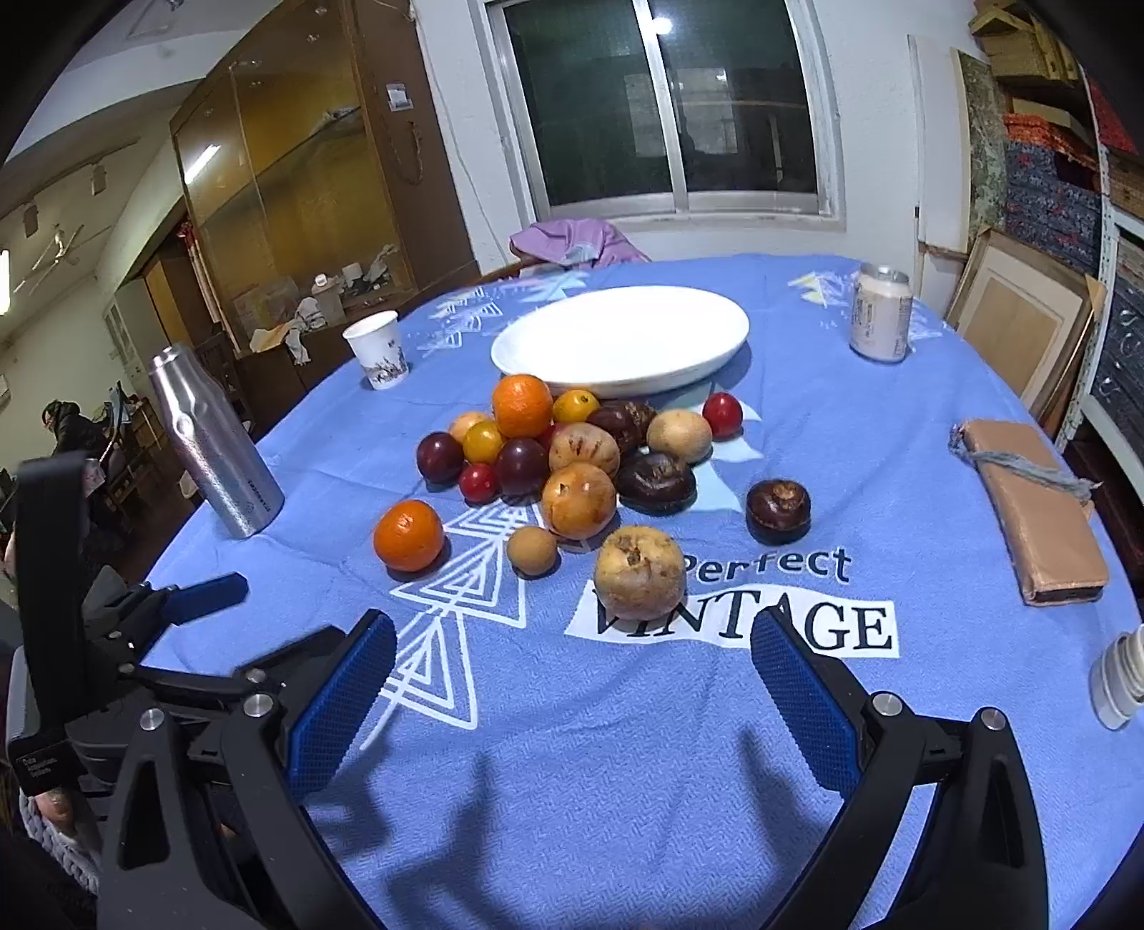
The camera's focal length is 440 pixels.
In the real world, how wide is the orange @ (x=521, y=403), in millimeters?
41 millimeters

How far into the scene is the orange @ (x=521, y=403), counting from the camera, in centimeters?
28.8 centimeters

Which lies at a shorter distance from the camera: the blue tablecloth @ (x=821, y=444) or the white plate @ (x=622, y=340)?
the blue tablecloth

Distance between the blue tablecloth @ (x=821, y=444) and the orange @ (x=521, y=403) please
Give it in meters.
0.214 meters

